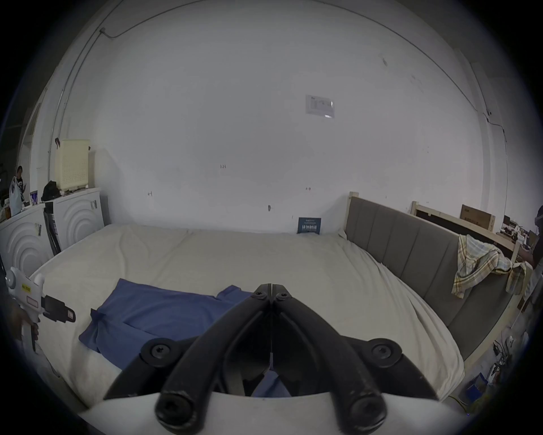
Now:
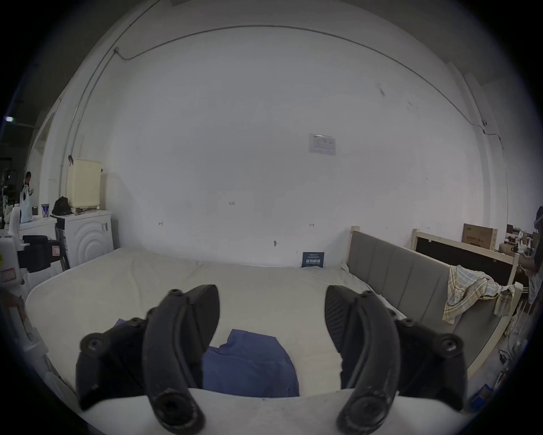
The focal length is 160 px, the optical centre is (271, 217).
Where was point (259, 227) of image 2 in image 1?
[252, 191]
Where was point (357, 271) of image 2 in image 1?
[356, 238]
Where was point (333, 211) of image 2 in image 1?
[331, 175]
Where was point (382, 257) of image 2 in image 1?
[383, 222]
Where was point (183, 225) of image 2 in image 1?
[173, 193]
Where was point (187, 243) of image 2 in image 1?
[177, 212]
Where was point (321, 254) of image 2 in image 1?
[318, 220]
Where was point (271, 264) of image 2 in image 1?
[265, 230]
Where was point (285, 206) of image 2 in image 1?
[280, 169]
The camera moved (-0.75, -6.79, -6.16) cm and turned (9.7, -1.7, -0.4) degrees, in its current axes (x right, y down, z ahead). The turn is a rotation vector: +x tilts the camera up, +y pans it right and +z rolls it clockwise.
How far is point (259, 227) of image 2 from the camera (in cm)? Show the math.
Same point in image 1: (252, 191)
Lens distortion: small
With the camera's turn undone = (252, 191) rotated by (-9.7, 1.7, 0.4) degrees = (257, 218)
Shift in y = 218 - 227 = -9 px, too small to triangulate
Estimated depth ≈ 119.4 cm
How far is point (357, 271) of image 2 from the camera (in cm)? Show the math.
Same point in image 1: (356, 238)
Lens distortion: too large to triangulate
Estimated depth ≈ 95.7 cm
